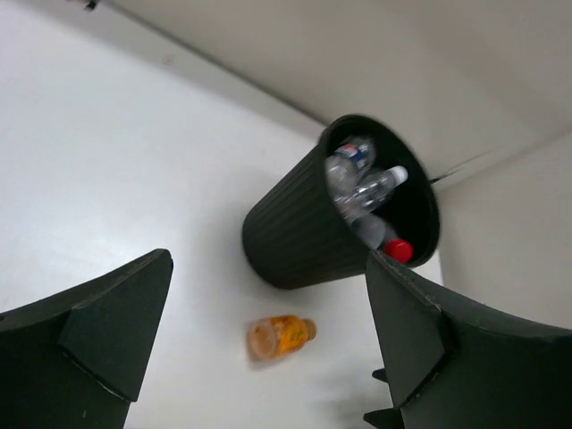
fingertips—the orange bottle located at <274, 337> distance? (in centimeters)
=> 42.0
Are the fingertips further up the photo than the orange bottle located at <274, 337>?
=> yes
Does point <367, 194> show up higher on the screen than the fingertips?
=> yes
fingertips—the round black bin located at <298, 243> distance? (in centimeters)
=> 35.8
